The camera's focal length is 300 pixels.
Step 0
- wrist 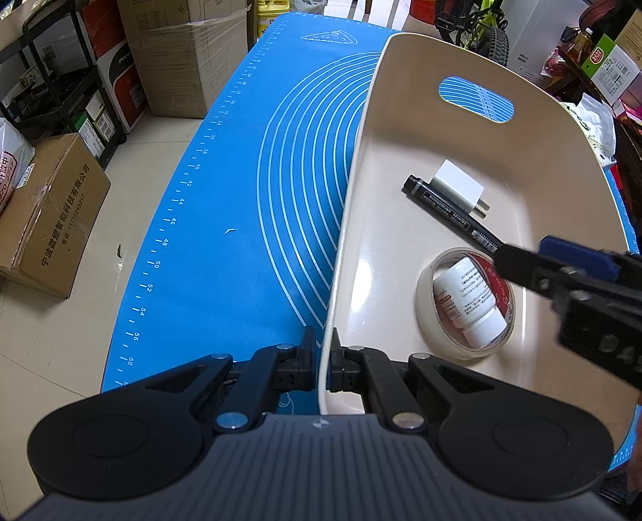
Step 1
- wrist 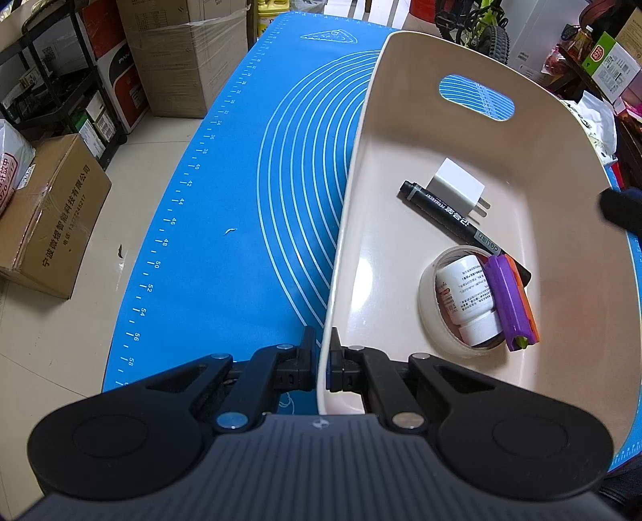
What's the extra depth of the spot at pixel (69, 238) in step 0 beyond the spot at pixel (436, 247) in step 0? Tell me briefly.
About 339 mm.

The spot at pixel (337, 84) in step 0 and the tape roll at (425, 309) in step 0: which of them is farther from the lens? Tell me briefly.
The spot at pixel (337, 84) in step 0.

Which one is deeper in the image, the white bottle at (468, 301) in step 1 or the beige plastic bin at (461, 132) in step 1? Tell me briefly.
Probably the beige plastic bin.

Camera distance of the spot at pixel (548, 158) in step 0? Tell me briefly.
Roughly 220 mm.

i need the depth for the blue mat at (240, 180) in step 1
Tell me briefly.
248 mm or so.

